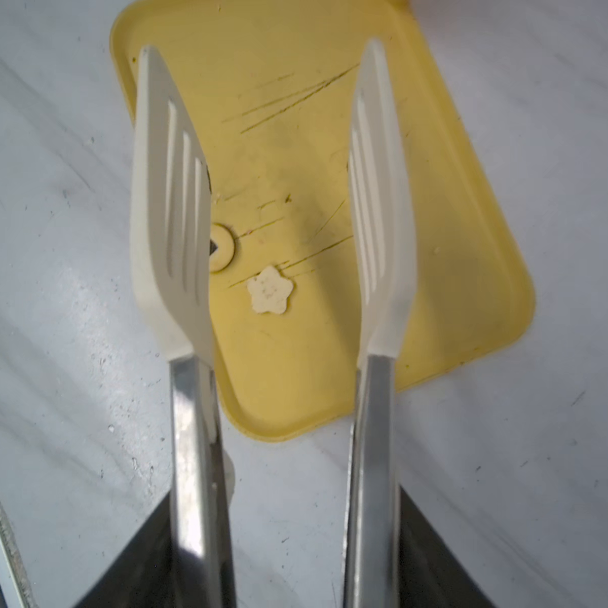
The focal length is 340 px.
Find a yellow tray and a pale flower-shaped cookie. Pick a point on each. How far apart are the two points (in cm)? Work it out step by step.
Yellow tray: at (260, 60), depth ≈ 25.6 cm
Pale flower-shaped cookie: at (270, 288), depth ≈ 22.6 cm
Difference in the image plane ≈ 16.2 cm
Depth difference = 25.6 - 22.6 = 3.0 cm
Distance = √(difference in the image plane² + depth difference²) = √(16.2² + 3.0²) = 16.5 cm
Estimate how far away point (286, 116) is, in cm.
25.0
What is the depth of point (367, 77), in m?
0.094
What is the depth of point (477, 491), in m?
0.223
